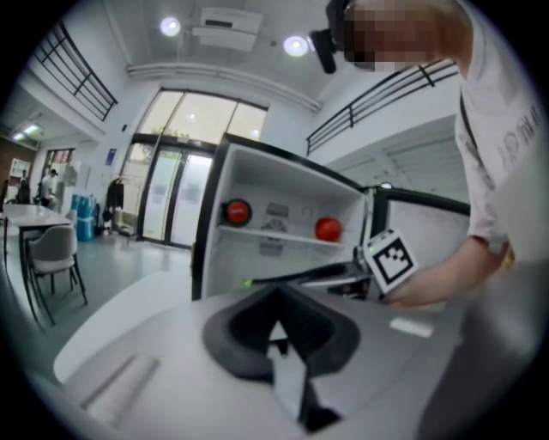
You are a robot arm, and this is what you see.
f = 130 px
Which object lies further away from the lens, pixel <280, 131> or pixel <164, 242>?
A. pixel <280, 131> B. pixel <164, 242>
A.
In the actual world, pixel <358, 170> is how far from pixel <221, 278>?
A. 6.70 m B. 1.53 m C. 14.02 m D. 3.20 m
D.
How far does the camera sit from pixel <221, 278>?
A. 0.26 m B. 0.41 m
B.
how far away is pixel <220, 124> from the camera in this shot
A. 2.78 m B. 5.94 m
A.
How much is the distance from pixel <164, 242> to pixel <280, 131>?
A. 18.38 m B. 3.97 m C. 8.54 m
B.
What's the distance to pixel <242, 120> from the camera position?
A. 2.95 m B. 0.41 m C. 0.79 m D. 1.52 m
A.
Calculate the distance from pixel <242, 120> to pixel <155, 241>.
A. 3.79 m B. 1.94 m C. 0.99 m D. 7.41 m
A.
